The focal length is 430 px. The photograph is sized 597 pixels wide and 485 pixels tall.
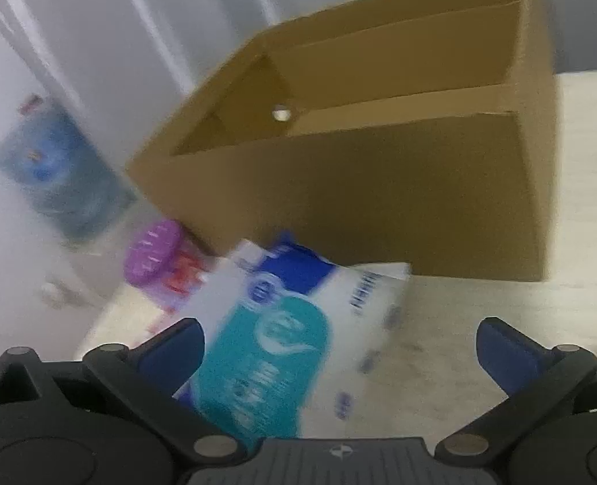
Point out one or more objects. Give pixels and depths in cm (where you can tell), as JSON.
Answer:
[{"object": "water bottle", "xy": [53, 178]}, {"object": "purple-lidded jar", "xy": [152, 259], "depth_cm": 32.9}, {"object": "open cardboard box", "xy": [374, 184], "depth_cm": 19.6}]

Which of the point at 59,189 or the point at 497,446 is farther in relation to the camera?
the point at 59,189

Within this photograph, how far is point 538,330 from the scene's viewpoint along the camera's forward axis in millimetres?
191

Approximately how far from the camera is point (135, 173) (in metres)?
0.315

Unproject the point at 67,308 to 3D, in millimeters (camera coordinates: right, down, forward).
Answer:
(-737, 216, 1207)

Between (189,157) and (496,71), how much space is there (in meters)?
0.256

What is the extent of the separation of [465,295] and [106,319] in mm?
354

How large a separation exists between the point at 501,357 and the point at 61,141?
1.111 m

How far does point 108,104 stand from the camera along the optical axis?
2.481 ft

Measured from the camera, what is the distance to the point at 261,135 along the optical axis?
428mm

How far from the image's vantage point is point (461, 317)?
0.221m

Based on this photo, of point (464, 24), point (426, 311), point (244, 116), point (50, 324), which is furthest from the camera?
point (50, 324)

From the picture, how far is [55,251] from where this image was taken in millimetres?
1151

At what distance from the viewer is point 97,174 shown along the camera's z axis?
40.99 inches

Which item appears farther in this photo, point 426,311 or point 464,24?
point 464,24

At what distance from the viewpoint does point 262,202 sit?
252mm

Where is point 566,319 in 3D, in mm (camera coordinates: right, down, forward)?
(135, 42, 185)

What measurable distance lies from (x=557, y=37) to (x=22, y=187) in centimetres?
119.0
